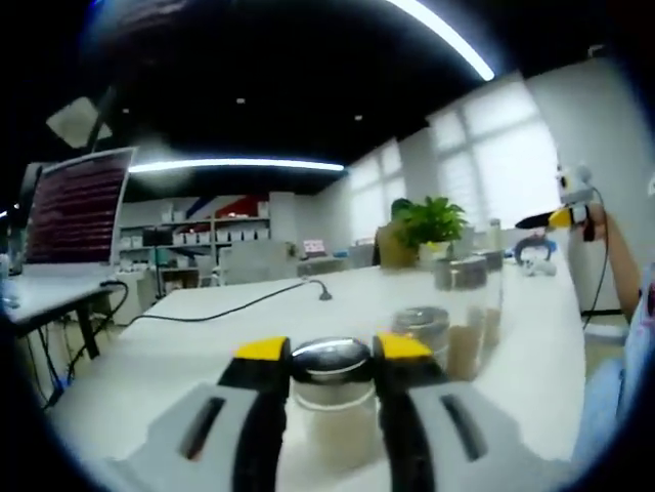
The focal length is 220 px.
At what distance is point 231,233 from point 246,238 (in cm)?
37.8

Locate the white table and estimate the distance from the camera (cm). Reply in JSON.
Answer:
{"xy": [195, 333], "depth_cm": 33.2}

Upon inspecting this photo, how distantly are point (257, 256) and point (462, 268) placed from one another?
1.56 metres

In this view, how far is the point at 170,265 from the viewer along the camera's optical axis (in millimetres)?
4006

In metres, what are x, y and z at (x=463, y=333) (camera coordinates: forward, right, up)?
(0.154, 0.116, -0.081)

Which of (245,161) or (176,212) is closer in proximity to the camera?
(245,161)

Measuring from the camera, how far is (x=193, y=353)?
0.821ft

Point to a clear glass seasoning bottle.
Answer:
[331, 383]

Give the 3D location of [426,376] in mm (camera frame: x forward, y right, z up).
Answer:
(63, 35, -50)

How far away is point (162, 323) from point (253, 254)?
1.21m

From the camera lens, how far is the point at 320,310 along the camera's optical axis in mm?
507

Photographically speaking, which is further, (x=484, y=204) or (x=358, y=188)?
(x=358, y=188)

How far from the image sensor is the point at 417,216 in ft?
3.26

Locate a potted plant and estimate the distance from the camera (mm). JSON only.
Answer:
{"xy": [431, 219], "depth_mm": 968}

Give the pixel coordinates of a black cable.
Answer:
[257, 301]

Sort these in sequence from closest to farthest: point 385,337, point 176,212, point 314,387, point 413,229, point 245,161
point 314,387 < point 385,337 < point 413,229 < point 245,161 < point 176,212

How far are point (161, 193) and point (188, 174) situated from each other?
1014mm

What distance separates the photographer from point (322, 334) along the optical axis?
0.34 metres

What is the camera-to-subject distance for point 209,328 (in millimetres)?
371

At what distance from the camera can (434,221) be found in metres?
0.95

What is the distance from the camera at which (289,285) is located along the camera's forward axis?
95.8cm
